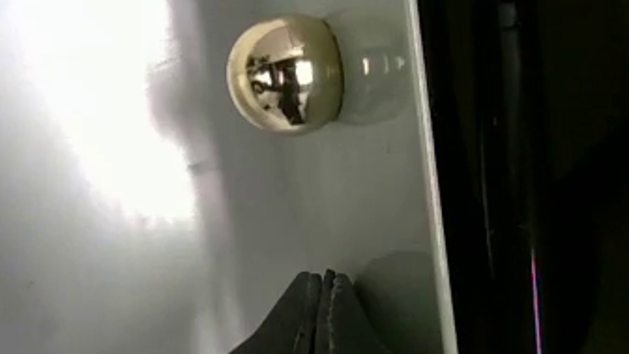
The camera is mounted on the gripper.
Can you estimate how wide the shiny knob at x=283, y=66 actually is (cm)? Digits only.

2.1

depth of the shiny knob at x=283, y=66
(in cm) Digits only.

13.2

